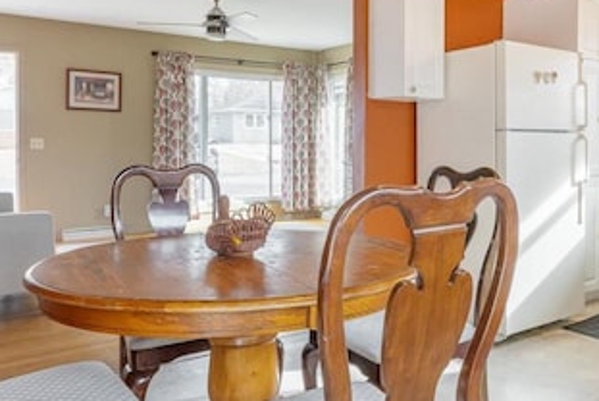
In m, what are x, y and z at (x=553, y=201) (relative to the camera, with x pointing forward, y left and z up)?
(3.17, -1.43, -0.01)

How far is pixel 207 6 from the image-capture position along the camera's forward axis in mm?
5878

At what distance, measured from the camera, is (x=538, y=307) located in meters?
3.15

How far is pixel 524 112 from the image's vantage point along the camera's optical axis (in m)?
3.02

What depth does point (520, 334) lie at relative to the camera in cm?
319

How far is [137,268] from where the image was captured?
160 centimetres

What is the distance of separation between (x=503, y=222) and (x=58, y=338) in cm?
304

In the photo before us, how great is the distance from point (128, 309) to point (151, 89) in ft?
21.1

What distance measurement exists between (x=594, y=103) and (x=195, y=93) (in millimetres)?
5143

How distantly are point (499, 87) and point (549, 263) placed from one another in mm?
1022

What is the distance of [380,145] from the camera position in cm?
346

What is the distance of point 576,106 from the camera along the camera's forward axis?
128 inches

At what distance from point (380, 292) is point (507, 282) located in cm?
30

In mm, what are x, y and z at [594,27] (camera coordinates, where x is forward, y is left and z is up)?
(3582, -1914, 1122)

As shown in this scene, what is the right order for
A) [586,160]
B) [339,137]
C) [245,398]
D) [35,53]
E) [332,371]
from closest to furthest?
[332,371] < [245,398] < [586,160] < [35,53] < [339,137]

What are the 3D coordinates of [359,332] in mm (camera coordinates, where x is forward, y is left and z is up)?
(1911, -198, -415)

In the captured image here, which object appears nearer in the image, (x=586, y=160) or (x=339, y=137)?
(x=586, y=160)

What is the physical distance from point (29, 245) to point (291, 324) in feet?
10.3

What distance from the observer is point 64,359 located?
10.4 ft

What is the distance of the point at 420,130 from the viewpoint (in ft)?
11.6

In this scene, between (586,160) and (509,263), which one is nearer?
(509,263)

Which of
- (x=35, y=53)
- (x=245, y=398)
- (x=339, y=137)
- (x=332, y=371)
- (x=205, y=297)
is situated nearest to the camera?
(x=332, y=371)

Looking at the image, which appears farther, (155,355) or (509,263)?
(155,355)
